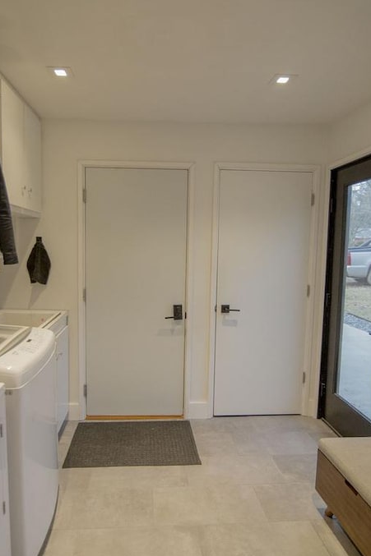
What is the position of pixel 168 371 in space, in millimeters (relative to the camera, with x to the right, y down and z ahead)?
(-158, 812, 3007)

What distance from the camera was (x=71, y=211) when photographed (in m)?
2.80

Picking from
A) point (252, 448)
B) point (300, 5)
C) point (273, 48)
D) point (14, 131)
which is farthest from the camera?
point (252, 448)

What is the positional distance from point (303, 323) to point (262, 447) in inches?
42.6

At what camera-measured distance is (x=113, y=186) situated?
2.82m

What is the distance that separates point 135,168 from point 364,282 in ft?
6.40

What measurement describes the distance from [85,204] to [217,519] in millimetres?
2347

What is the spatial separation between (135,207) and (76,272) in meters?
0.73

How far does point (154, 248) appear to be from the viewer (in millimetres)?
2901

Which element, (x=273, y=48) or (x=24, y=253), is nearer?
(x=273, y=48)

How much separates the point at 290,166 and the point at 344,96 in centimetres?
65

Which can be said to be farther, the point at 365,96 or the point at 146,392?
the point at 146,392

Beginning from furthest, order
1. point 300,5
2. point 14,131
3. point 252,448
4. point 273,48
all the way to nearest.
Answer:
point 252,448 → point 14,131 → point 273,48 → point 300,5

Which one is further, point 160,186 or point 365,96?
point 160,186

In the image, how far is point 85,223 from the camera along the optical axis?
2.82m

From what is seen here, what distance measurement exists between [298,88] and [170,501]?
2.67 metres

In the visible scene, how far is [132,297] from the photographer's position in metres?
2.92

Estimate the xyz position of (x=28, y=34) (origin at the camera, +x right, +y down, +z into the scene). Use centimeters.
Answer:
(-76, -118, 162)

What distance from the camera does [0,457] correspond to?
1.29 metres

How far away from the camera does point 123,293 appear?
2914mm

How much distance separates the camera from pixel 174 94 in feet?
7.59

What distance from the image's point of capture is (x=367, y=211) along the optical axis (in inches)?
100

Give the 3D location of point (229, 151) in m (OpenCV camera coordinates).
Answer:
(0.35, -1.05, 2.90)
